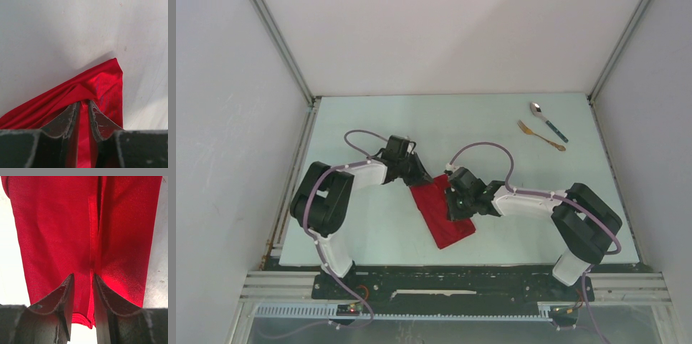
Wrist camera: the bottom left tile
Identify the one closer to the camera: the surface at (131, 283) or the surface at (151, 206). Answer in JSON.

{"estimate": "surface at (151, 206)"}

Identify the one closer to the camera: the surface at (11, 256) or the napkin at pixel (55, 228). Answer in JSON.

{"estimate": "napkin at pixel (55, 228)"}

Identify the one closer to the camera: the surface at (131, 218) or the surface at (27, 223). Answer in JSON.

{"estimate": "surface at (131, 218)"}

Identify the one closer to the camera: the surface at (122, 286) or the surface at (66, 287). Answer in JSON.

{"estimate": "surface at (66, 287)"}

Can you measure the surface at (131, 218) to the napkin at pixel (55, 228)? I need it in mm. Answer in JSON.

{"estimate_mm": 75}

